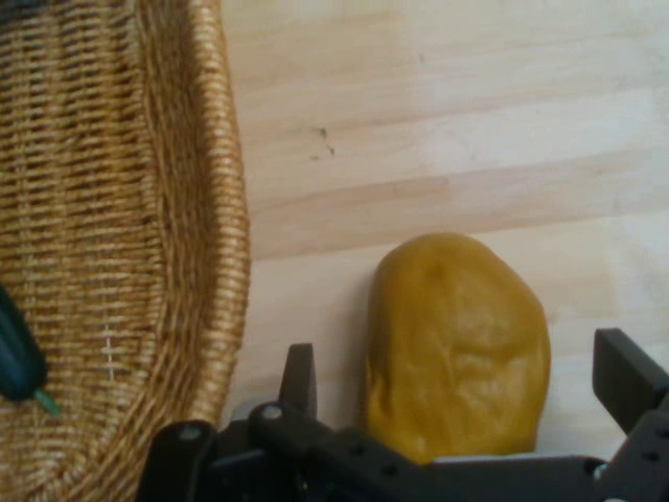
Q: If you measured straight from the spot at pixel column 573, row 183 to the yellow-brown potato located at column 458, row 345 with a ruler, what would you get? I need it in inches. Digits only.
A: 3.7
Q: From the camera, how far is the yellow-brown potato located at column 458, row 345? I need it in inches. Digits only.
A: 7.2
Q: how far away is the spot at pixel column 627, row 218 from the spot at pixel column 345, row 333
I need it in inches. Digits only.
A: 4.4
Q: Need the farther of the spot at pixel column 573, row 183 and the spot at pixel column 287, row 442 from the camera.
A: spot at pixel column 573, row 183
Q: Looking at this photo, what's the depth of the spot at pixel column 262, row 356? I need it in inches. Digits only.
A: 9.3
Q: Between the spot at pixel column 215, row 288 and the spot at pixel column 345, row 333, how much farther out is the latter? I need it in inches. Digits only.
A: 2.7
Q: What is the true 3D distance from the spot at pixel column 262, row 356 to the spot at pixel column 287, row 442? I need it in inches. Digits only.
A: 4.6
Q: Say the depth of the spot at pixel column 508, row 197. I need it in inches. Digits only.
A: 9.5
